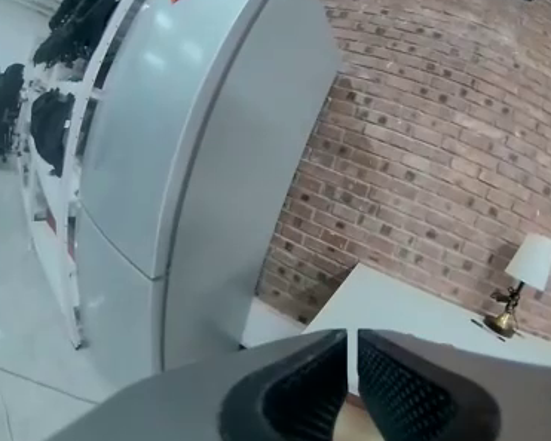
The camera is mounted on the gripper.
Question: Is the lamp at pixel column 523, row 276 nearer to the point the photo was taken from than the surface at column 452, row 64?
Answer: Yes

Question: Checking: how far is the lamp at pixel column 523, row 276 from the desk at pixel column 421, row 319? Reply in plain English.
Answer: Looks like 0.391 m.

Question: Does the surface at column 481, row 288 sit beyond the 0.27 m mark from the camera?
Answer: Yes

